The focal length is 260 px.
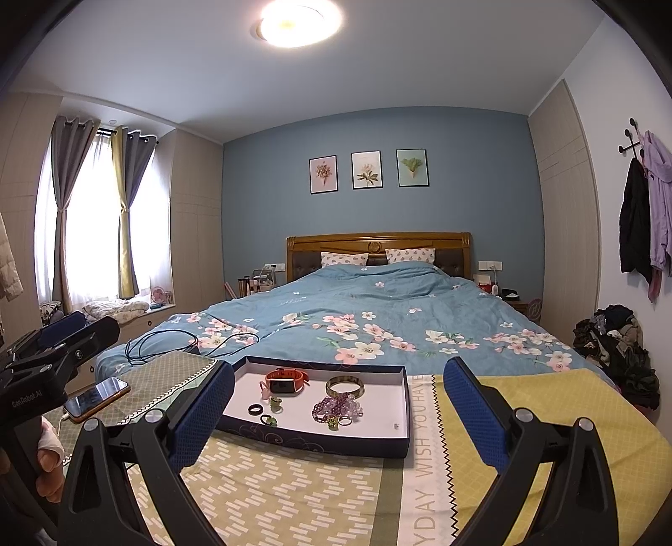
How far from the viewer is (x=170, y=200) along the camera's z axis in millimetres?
2121

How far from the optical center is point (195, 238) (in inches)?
99.40

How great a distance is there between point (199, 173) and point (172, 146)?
49.8cm

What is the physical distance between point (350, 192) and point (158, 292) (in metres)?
2.268

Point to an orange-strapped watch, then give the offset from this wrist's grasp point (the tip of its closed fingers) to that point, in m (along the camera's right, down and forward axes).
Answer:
(287, 381), offset (-0.082, 0.110, 0.264)

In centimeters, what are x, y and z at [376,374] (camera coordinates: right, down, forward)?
(6.7, 14.5, 42.7)

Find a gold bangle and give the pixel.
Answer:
(345, 385)

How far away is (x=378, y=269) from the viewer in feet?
7.078

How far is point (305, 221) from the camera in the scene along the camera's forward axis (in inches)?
103.97

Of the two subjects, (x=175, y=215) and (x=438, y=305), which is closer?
(x=438, y=305)

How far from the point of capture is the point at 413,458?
24.1cm

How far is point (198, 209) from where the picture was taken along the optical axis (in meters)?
2.521

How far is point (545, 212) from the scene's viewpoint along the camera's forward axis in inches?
73.46

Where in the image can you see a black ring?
(254, 410)

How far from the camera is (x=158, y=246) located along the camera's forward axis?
7.336ft

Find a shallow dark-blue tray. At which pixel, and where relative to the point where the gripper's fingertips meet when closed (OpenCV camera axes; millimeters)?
(405, 393), offset (97, 111, 213)

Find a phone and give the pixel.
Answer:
[95, 398]

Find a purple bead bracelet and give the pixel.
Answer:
[336,406]

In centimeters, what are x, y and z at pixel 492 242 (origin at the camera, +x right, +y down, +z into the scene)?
(149.9, -46.4, 215.6)

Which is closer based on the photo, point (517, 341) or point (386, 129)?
point (517, 341)

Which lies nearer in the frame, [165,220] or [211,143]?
[165,220]

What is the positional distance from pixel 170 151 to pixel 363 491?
10.153ft

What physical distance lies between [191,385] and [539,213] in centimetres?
294.4
